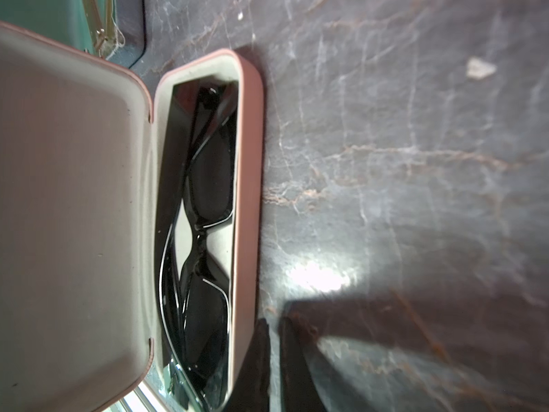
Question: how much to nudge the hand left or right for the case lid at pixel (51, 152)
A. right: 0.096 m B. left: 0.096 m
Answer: B

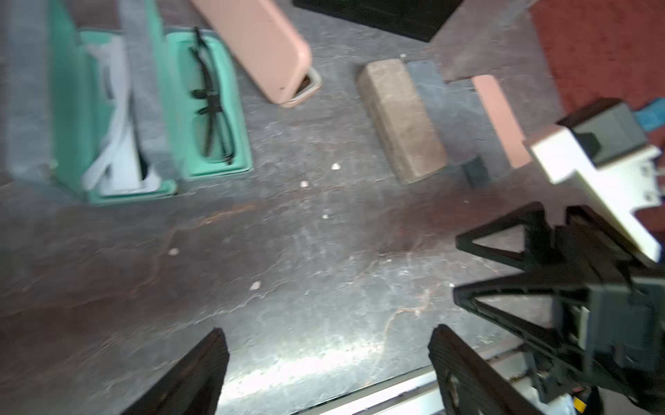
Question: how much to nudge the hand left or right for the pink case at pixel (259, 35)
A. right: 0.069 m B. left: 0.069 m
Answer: B

